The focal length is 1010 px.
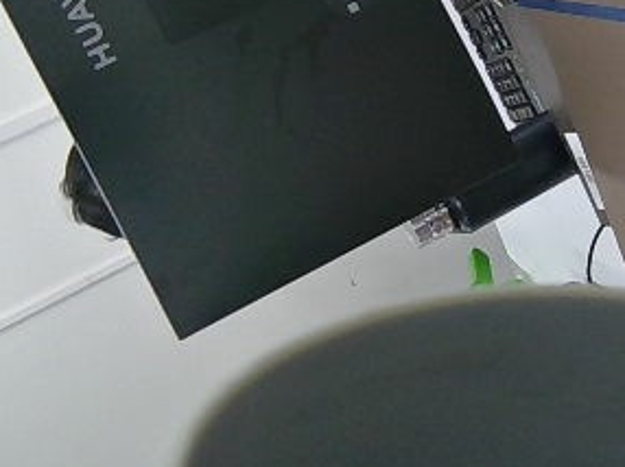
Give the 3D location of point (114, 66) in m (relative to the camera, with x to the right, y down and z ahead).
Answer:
(-0.152, -0.130, 0.807)

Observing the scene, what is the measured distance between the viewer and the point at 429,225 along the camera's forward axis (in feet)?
3.15

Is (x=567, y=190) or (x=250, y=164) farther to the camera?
(x=567, y=190)

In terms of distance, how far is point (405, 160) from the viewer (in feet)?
2.72

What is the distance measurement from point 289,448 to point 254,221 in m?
0.67

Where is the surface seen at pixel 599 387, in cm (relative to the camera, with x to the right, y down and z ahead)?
(4.2, 2.3, 14.5)

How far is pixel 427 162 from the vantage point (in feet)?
2.72

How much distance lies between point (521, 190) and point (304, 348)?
84.3 cm

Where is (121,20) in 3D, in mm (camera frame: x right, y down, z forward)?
(-148, -167, 810)

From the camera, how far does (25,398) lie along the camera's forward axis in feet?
9.11

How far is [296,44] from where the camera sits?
82.1cm

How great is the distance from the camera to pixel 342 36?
826mm

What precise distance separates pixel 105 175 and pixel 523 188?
393 millimetres

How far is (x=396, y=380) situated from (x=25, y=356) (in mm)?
2720

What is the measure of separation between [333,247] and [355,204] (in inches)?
1.56

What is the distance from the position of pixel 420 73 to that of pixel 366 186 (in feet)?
0.35

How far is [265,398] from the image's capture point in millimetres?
141

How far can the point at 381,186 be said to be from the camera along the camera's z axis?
32.41 inches

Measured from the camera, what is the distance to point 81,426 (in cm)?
283.2
